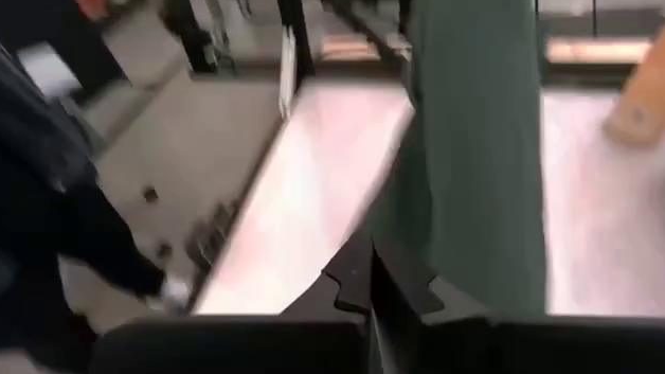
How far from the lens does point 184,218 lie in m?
1.565

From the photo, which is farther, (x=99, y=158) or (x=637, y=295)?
(x=99, y=158)

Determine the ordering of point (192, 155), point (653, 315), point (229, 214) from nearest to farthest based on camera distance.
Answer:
1. point (653, 315)
2. point (229, 214)
3. point (192, 155)

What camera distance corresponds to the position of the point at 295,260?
1.419ft

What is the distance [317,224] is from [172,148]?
1.665 m

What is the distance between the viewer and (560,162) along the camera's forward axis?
472mm

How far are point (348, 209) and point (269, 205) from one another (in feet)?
0.376

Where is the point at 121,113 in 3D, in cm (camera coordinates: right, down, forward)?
(-130.8, -45.3, 213.7)

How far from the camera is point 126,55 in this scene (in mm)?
2597

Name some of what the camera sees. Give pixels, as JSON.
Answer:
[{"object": "shirt", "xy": [475, 154]}]

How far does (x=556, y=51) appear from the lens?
61.6 cm

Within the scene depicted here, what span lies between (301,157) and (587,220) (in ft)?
1.294

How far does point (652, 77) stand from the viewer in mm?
462

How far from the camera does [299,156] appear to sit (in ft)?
1.792

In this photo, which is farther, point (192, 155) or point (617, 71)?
point (192, 155)

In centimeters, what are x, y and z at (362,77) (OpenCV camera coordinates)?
(5.7, -20.7, 65.1)

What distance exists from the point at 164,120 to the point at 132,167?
377 millimetres

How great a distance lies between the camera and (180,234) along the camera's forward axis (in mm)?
1512
